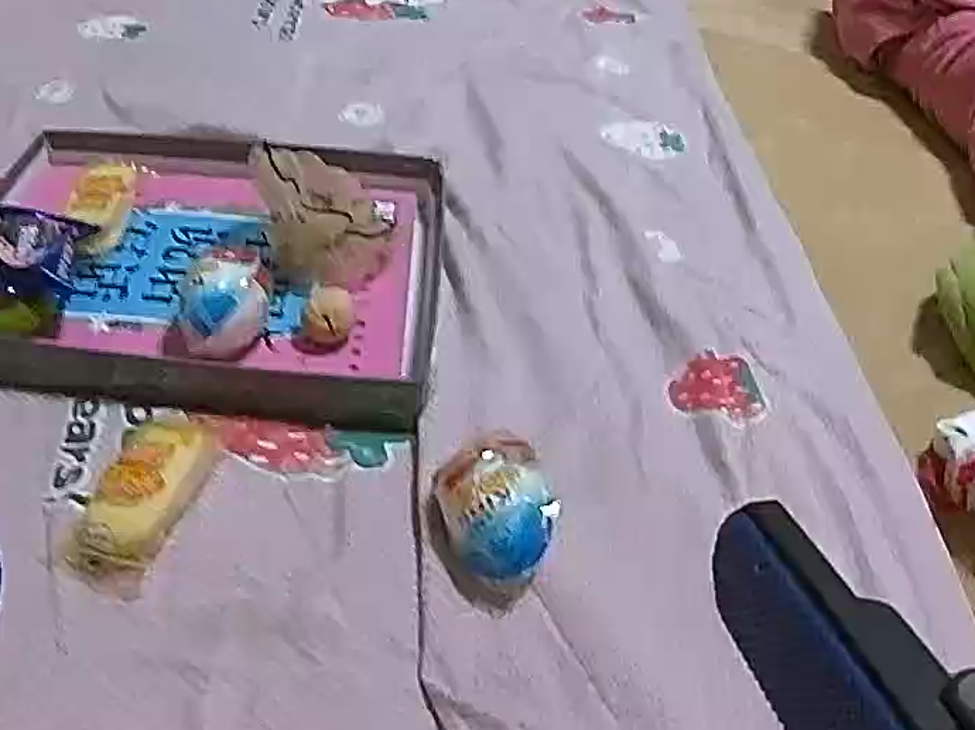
Q: check: width of the toy egg seen at (x=225, y=290) < 10 cm? Yes or no?
A: Yes
Q: What depth does the camera see the toy egg seen at (x=225, y=290) at? Answer in cm. Tell me briefly.
A: Maybe 46.1 cm.
